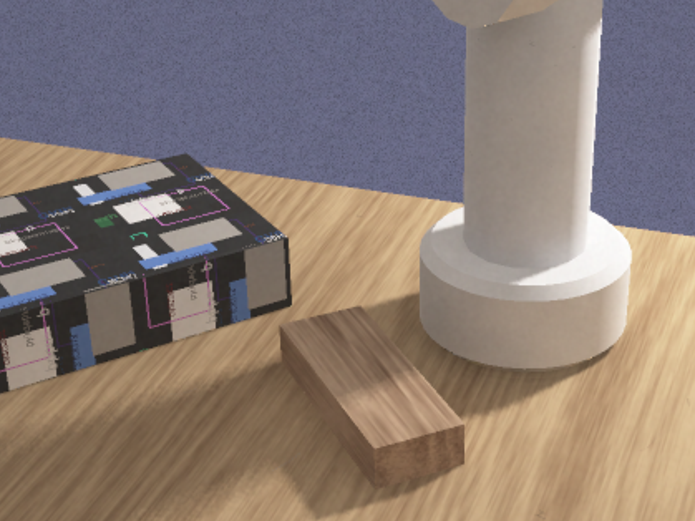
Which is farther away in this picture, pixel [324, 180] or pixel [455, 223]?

Measured from the camera, the farther of pixel [324, 180] and pixel [455, 223] is pixel [324, 180].

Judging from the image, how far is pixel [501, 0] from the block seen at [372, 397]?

distance from pixel [501, 0] to the block seen at [372, 397] is roughly 13.2 cm

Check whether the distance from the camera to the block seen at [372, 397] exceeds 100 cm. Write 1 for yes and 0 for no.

0

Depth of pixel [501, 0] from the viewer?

The scene depth at pixel [501, 0] is 44.5 cm.

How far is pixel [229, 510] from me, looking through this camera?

Pixel [229, 510] is at a depth of 44.6 cm.

